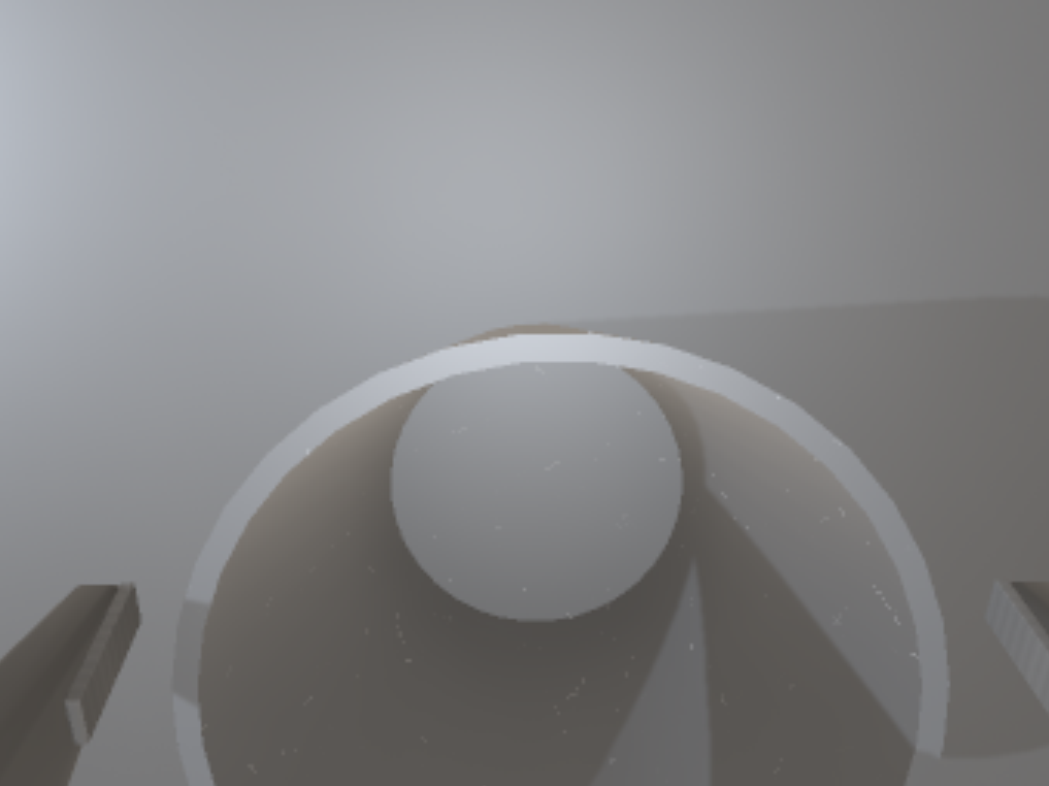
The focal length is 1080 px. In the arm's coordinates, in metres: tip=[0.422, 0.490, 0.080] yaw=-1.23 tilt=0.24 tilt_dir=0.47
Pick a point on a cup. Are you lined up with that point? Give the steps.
Cup: pixel (561, 682)
Where the gripper would land: (540, 422)
Error right in the picture ≈ 0.004 m
Error up in the picture ≈ -0.044 m
Picture right, in the arm's axes = (cos(yaw), sin(yaw)) = (cos(-1.23), sin(-1.23)) = (0.334, -0.942)
Picture up, in the arm's axes = (-sin(yaw), cos(yaw)) = (0.942, 0.334)
Move = error right · picture right + error up · picture up = 0.004 · (0.334, -0.942) + (-0.044) · (0.942, 0.334) = (-0.040, -0.018) m
Target = tip + move = (0.422, 0.490) + (-0.040, -0.018) = (0.382, 0.472) m
Distance to move = √((-0.040)² + (-0.018)²) = 0.044 m
Lined up (within 0.02 m)? 0.044 ≥ 0.02, so no
